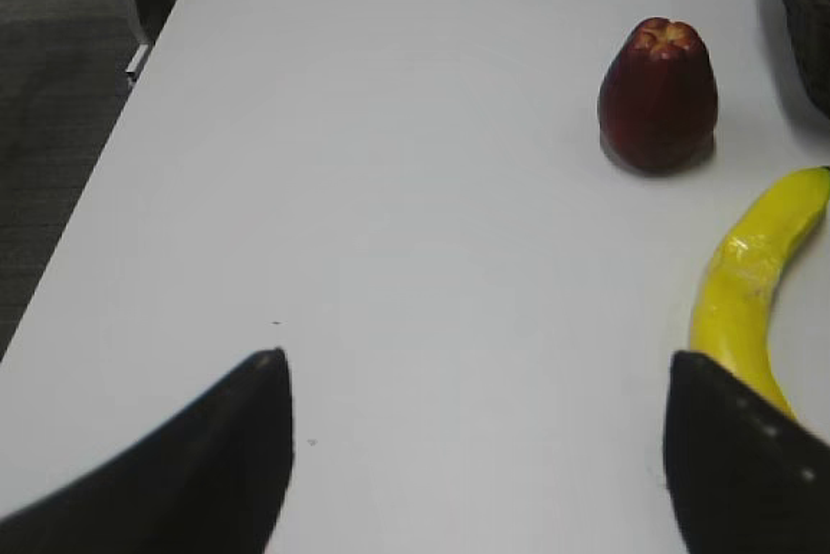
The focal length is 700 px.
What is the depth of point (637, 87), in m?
0.42
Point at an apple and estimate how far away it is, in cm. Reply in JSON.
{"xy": [656, 101], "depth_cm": 41.5}
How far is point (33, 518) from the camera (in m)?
0.07
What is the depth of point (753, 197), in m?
0.43
